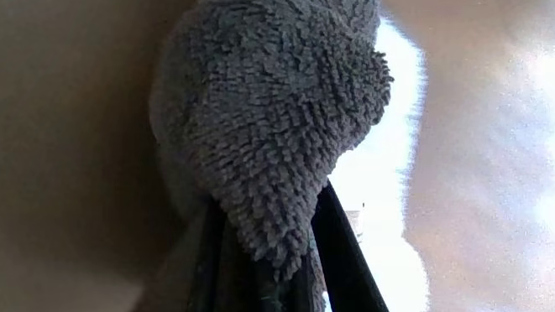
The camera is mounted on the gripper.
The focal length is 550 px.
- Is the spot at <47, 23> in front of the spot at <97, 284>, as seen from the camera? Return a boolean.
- true
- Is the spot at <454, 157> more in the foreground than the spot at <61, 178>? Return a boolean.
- false
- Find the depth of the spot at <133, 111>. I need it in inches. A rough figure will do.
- approximately 7 inches
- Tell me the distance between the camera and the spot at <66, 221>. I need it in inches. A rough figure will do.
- approximately 7 inches
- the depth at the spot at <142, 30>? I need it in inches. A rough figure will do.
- approximately 7 inches
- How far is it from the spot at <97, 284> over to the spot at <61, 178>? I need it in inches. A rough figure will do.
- approximately 2 inches
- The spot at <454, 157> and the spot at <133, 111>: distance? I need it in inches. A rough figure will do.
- approximately 10 inches
